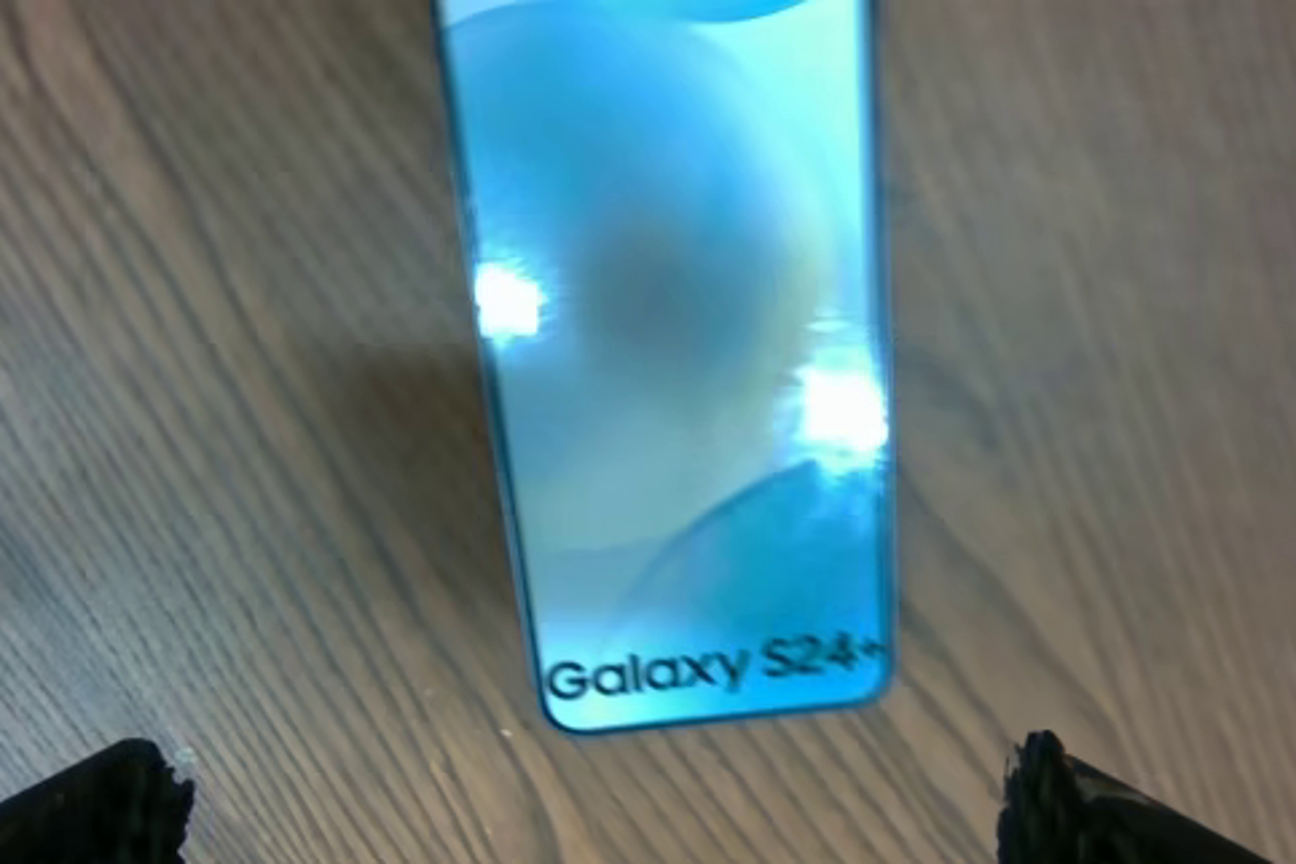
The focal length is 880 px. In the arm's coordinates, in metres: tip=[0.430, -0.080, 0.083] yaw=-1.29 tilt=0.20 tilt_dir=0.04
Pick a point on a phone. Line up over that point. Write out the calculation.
Phone: at (664, 119)
Spot straight below the gripper: (579, 545)
Error right in the picture ≈ 0.014 m
Error up in the picture ≈ 0.079 m
Picture right, in the arm's axes = (cos(yaw), sin(yaw)) = (cos(-1.29), sin(-1.29)) = (0.277, -0.961)
Picture up, in the arm's axes = (-sin(yaw), cos(yaw)) = (0.961, 0.277)
Move = error right × picture right + error up × picture up = 0.014 × (0.277, -0.961) + 0.079 × (0.961, 0.277) = (0.080, 0.008) m
New position = tip + move = (0.430, -0.080) + (0.080, 0.008) = (0.510, -0.072) m
Length of the move = √(0.080² + 0.008²) = 0.080 m
Lined up already (within 0.02 m)? 0.080 ≥ 0.02, so no
